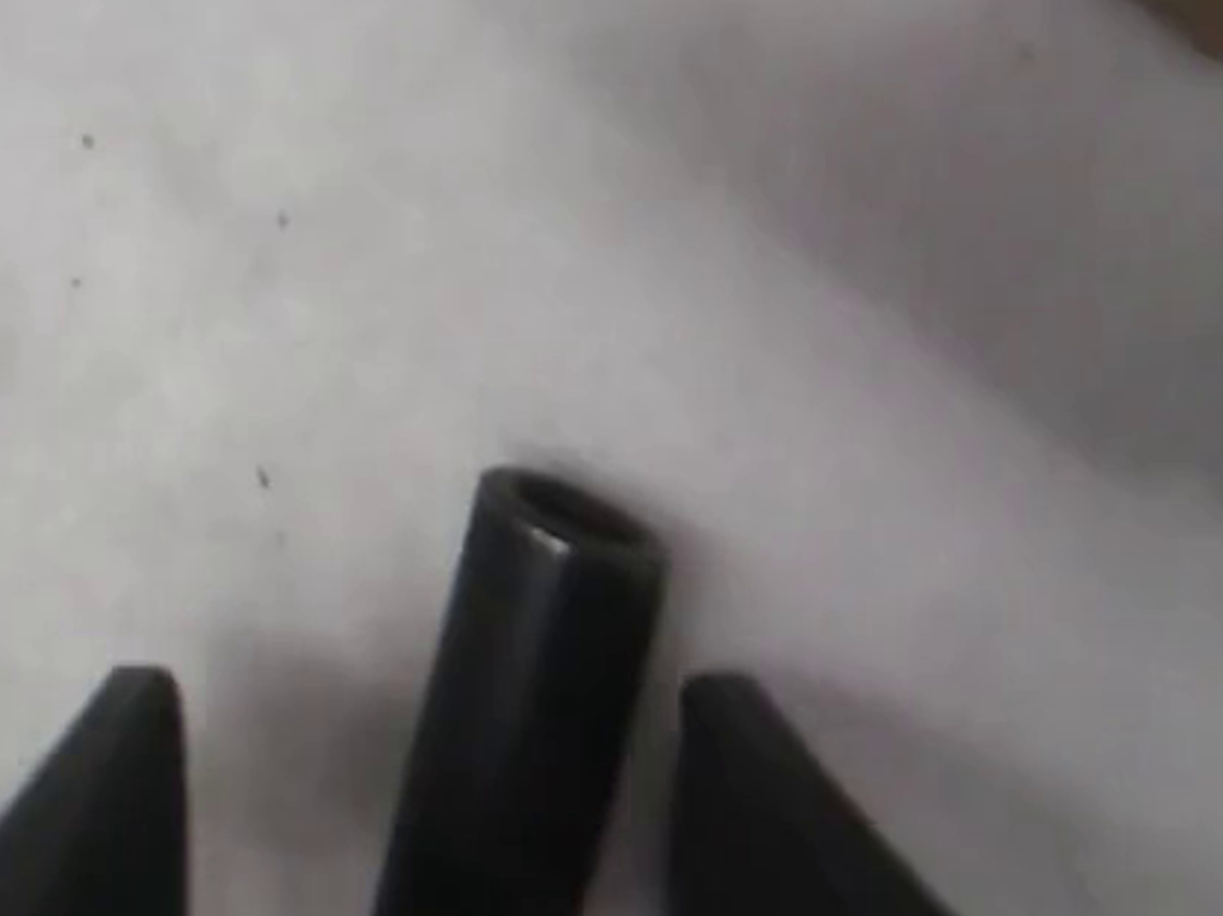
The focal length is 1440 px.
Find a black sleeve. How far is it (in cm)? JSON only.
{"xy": [528, 726], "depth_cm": 11.1}
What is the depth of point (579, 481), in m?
0.126
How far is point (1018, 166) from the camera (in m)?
0.118
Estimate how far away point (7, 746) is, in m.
0.134
